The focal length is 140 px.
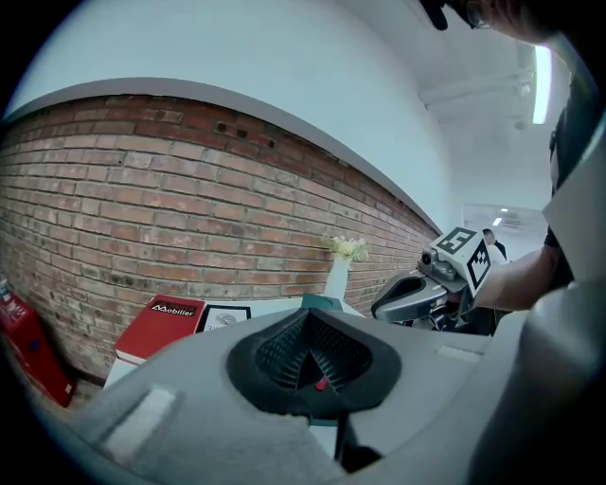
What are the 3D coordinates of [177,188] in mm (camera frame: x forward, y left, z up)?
(365, 417, 164)

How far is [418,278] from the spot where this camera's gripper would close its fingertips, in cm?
19.2

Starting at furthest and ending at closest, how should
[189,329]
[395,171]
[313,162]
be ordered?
[395,171] > [313,162] > [189,329]

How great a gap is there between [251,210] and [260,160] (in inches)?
7.66

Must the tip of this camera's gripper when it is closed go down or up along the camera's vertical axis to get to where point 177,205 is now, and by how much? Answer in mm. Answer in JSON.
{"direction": "up", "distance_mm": 165}

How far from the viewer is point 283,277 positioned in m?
0.606

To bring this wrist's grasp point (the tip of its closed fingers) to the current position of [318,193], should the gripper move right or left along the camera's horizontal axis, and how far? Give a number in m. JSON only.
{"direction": "right", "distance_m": 0.056}

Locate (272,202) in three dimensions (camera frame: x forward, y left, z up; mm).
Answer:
(536, 125, 142)

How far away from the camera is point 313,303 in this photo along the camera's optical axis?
0.495 m

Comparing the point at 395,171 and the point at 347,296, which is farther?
the point at 347,296

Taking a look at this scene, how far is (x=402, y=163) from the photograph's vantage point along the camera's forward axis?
28.45 inches

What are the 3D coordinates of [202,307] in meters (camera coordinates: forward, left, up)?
(0.363, 0.317, -0.213)

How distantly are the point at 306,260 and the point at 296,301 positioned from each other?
19.7cm

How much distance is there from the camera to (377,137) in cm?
57.7

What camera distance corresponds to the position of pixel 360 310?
95.9cm

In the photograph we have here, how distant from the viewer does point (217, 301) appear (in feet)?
1.534

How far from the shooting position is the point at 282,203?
55.7 centimetres

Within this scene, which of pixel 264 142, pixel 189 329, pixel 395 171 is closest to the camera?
pixel 189 329

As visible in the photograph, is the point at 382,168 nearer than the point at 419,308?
No

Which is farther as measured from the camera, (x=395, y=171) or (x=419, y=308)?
(x=395, y=171)

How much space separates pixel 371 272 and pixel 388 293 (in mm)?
837

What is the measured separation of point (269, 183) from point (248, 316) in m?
0.484

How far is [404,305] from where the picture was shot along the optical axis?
0.155m

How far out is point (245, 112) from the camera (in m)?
0.378

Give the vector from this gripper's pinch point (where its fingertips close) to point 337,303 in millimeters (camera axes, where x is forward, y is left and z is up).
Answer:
(411, -121, -199)

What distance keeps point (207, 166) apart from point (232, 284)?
1.437ft

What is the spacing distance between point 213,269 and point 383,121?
1.066 meters
